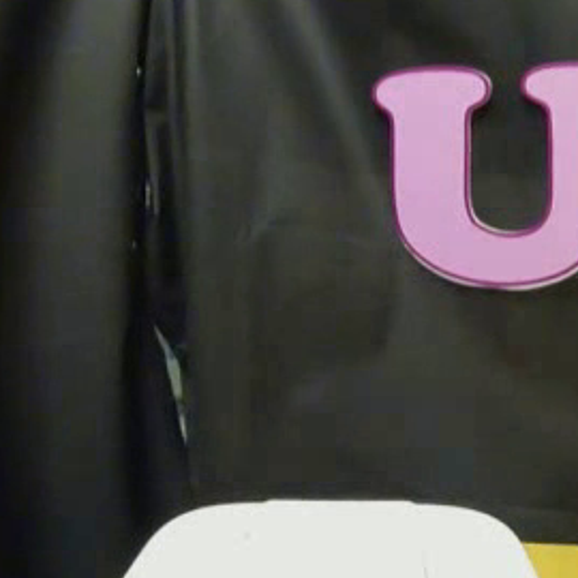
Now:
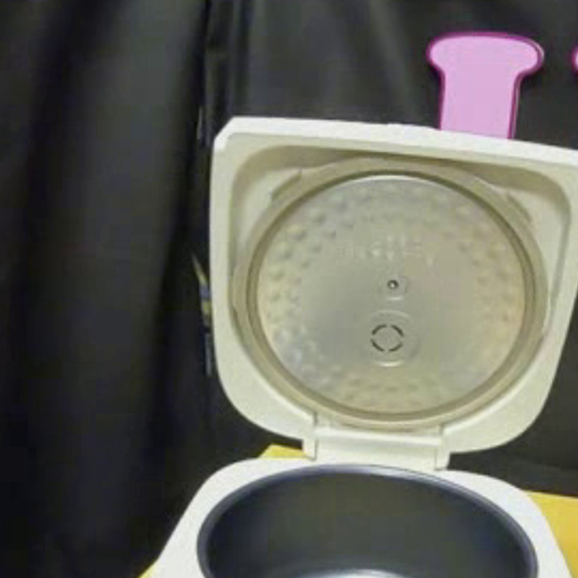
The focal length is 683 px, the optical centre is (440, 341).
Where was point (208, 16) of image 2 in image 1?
[143, 76]
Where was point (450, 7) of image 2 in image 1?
[391, 43]
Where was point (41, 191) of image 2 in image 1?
out of view
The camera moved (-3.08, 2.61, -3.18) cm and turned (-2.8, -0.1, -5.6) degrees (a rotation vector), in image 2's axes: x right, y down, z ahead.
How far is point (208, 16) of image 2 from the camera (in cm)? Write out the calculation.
Match in image 1: (143, 76)
Lens distortion: too large to triangulate
Estimated depth: about 71.4 cm
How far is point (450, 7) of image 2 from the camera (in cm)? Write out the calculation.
Match in image 1: (391, 43)
Lens distortion: too large to triangulate
Estimated depth: about 73.5 cm
